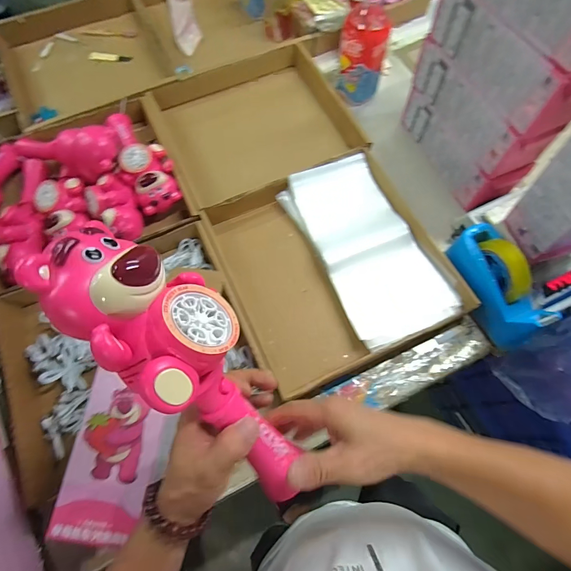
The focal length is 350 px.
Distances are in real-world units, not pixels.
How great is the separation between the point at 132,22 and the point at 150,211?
2.005ft

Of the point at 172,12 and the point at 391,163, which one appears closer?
the point at 391,163

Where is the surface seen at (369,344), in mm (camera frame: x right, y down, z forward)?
(139, 99, 575)

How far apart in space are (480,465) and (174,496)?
241mm

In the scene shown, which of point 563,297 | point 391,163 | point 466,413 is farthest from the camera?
point 466,413

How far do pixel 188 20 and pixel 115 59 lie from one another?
0.712ft

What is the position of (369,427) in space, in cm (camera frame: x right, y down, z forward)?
(6.9, 11.7, 28.1)

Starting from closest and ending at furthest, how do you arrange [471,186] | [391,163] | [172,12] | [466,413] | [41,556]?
[41,556]
[471,186]
[391,163]
[172,12]
[466,413]

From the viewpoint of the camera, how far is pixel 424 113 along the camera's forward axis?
72.9 cm

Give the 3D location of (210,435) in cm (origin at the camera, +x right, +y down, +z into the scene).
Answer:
(-6.1, 12.2, 27.7)

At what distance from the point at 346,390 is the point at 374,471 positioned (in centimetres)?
32.1

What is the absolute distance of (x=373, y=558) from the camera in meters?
0.294

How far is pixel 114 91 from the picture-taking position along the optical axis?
883 mm

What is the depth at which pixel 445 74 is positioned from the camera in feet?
2.073

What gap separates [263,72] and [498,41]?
0.512 metres

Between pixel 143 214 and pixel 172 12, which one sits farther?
pixel 172 12

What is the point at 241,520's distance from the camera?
3.710 feet

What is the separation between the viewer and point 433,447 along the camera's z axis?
0.275m

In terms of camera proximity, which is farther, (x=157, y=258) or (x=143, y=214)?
(x=143, y=214)

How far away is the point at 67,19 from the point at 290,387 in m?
1.072

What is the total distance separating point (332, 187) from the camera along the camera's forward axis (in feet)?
2.235

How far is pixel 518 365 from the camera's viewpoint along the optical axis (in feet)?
2.137

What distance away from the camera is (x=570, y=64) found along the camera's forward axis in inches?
17.23
